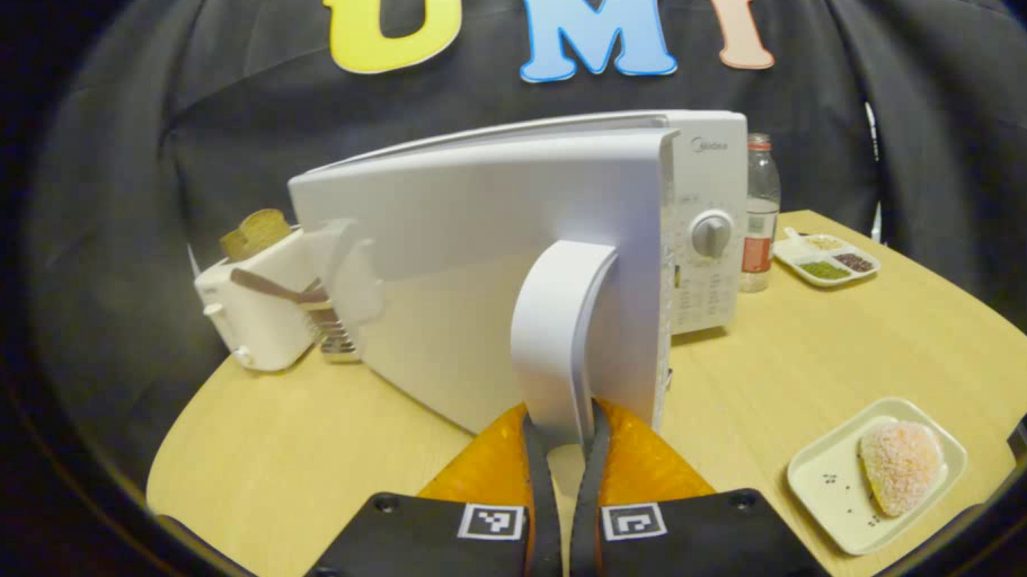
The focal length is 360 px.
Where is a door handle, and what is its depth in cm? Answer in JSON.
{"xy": [560, 337], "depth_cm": 10.1}
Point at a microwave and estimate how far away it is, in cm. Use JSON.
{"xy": [522, 234], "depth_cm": 13.0}
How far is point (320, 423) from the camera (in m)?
0.293
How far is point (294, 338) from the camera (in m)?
0.401
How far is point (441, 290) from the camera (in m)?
0.175
